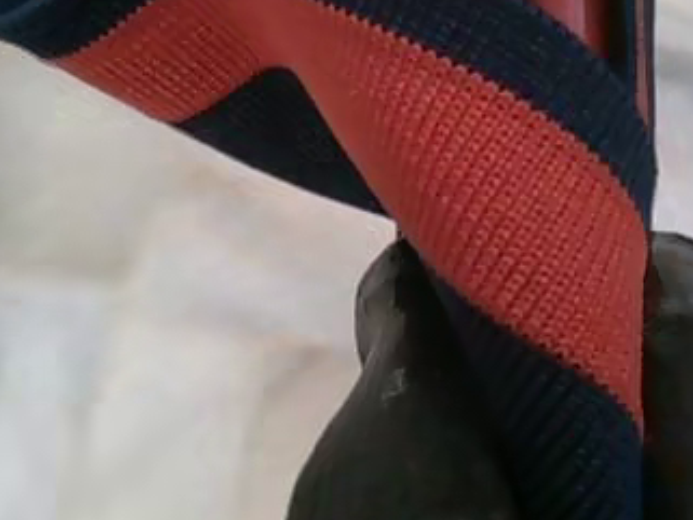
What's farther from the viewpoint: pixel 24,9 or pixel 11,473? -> Pixel 11,473
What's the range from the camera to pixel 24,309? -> About 83.5 cm
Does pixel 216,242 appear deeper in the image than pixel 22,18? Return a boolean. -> True
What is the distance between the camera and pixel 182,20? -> About 7.5 cm
